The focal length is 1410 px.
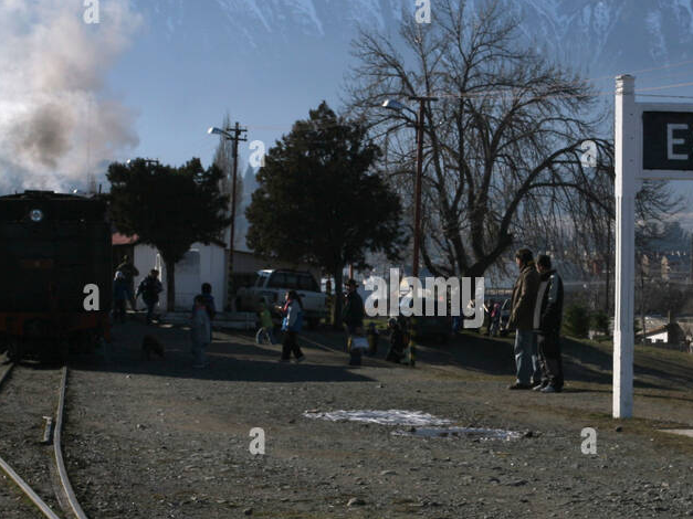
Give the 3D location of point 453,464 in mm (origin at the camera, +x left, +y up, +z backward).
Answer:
(-1035, -1981, -13528)

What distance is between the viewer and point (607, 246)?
147 ft

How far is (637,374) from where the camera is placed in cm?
3313

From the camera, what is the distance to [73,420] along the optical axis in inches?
688

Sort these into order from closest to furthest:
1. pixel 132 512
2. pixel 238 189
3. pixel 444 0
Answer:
pixel 132 512 → pixel 444 0 → pixel 238 189

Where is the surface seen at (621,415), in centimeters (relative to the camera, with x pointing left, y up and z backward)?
(-357, -202, -1808)

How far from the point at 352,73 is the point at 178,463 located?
1496 inches

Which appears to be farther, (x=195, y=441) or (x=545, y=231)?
(x=545, y=231)

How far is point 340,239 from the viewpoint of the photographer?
46814 millimetres

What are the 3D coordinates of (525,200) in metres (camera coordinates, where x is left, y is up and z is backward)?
(-6.09, 2.01, -47.96)

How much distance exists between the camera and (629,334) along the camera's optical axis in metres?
17.9

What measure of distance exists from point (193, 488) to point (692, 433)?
7210 millimetres

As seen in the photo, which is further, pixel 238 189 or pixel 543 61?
pixel 238 189

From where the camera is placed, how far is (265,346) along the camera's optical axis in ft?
116

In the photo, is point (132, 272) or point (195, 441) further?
point (132, 272)

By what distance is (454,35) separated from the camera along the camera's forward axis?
165 ft

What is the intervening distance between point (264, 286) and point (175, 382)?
27.1 meters

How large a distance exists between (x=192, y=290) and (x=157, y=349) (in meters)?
35.2

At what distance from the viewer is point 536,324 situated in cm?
2092

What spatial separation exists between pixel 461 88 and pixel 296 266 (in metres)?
11.6

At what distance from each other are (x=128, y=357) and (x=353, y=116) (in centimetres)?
2048

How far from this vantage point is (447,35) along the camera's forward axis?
1990 inches

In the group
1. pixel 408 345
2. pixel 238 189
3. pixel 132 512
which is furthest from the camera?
pixel 238 189
